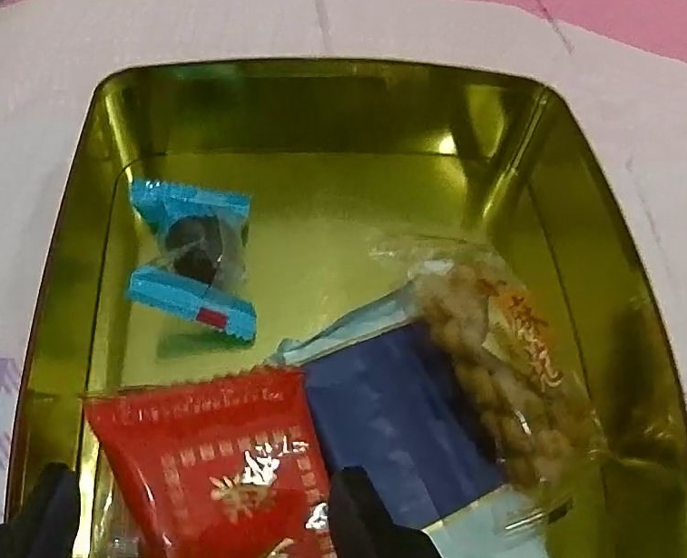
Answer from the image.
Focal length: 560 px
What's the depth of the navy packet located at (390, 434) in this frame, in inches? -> Close to 6.2 inches.
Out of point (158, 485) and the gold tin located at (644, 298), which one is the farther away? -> the gold tin located at (644, 298)
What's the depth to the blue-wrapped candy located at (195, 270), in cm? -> About 17.2 centimeters.
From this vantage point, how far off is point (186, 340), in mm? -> Approximately 181 millimeters.
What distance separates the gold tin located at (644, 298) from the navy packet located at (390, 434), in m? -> Looks like 0.091 meters.
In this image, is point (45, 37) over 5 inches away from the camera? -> Yes
